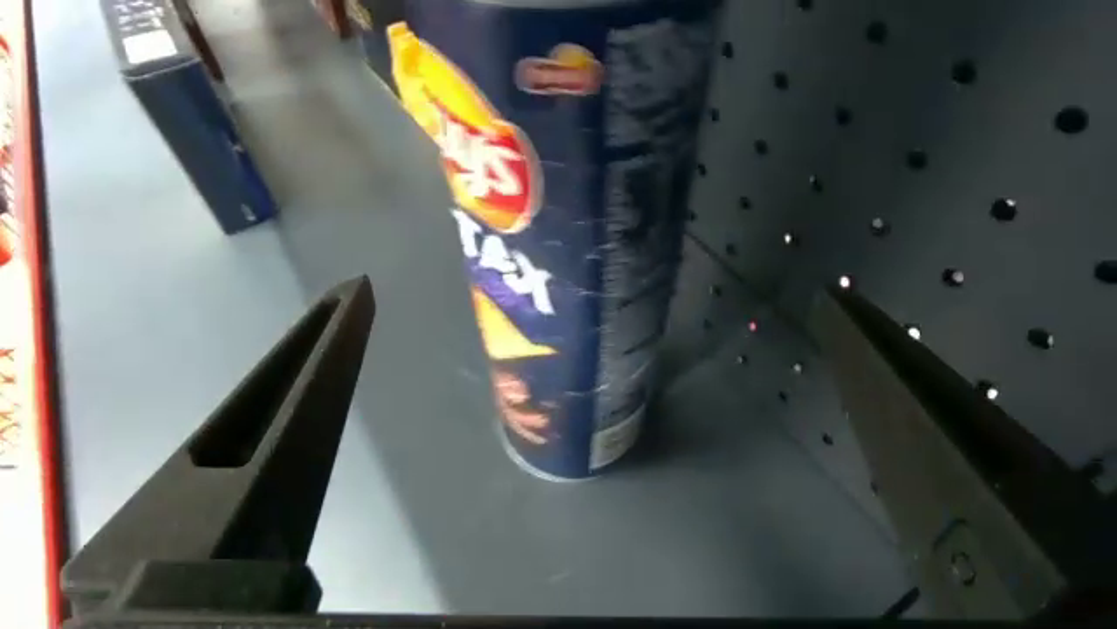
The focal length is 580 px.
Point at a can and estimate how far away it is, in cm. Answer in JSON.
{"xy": [552, 88], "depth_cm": 11.3}
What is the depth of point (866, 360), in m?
0.100
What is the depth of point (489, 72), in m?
0.114
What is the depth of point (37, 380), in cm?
29.1
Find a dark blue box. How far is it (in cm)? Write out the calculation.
Location: (168, 62)
Endpoints: (156, 125), (219, 92)
Size in the image = √((219 - 156)² + (125 - 92)²) = 71 px
Physical size ≈ 3.5 cm
Depth = focal length × physical size / size in the image = 580 × 3.5 / 71 = 28.6 cm
